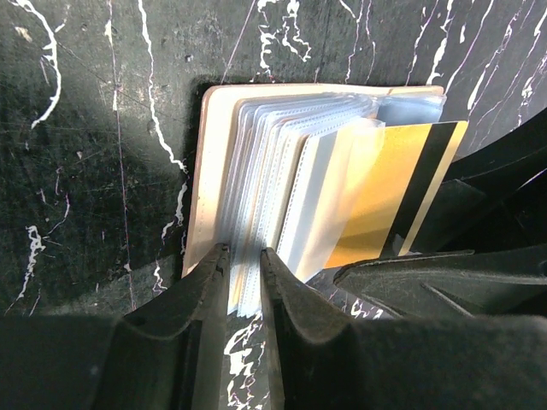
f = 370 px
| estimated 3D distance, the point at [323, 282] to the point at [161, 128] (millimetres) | 178 |
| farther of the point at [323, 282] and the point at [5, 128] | point at [323, 282] |
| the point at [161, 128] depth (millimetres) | 114 |
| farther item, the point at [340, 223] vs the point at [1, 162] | point at [340, 223] |
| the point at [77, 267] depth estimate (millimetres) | 120 |
